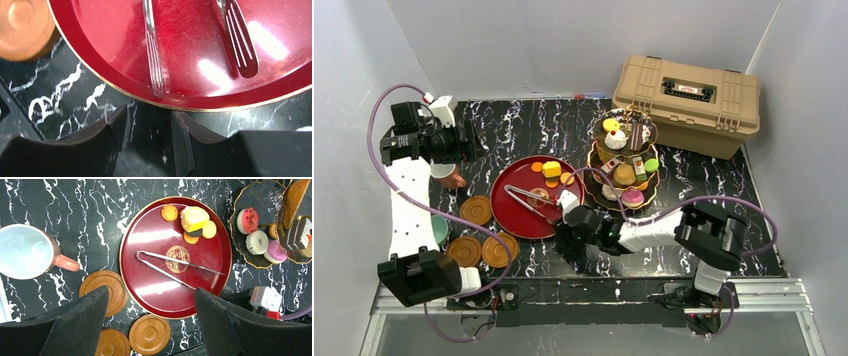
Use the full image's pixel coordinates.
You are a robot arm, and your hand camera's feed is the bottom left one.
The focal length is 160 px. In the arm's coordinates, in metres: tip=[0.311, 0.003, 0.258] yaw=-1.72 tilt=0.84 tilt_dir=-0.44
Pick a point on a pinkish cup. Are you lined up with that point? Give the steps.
Pinkish cup: pixel (26, 251)
Spot straight below the gripper: (122, 269)
Error right in the image ≈ -0.180 m
Error up in the image ≈ 0.039 m
Image right, in the arm's axes = (cos(yaw), sin(yaw)) = (cos(-1.72), sin(-1.72)) = (-0.149, -0.989)
Image up, in the arm's axes = (-sin(yaw), cos(yaw)) = (0.989, -0.149)
Move = error right * image right + error up * image up = -0.180 * (-0.149, -0.989) + 0.039 * (0.989, -0.149) = (0.065, 0.172) m
New position = tip + move = (0.311, 0.003) + (0.065, 0.172) = (0.376, 0.175) m
Length of the move = sqrt(0.065^2 + 0.172^2) = 0.184 m
Lined up (within 0.02 m)? 0.184 >= 0.02, so no
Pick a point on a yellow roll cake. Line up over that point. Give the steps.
Yellow roll cake: pixel (194, 218)
Spot straight below the gripper: (122, 269)
Error right in the image ≈ 0.164 m
Error up in the image ≈ 0.118 m
Image right, in the arm's axes = (cos(yaw), sin(yaw)) = (cos(-1.72), sin(-1.72)) = (-0.149, -0.989)
Image up, in the arm's axes = (-sin(yaw), cos(yaw)) = (0.989, -0.149)
Move = error right * image right + error up * image up = 0.164 * (-0.149, -0.989) + 0.118 * (0.989, -0.149) = (0.092, -0.180) m
New position = tip + move = (0.311, 0.003) + (0.092, -0.180) = (0.403, -0.177) m
Length of the move = sqrt(0.092^2 + (-0.180)^2) = 0.202 m
Lined up before moving (within 0.02 m)? 0.202 >= 0.02, so no
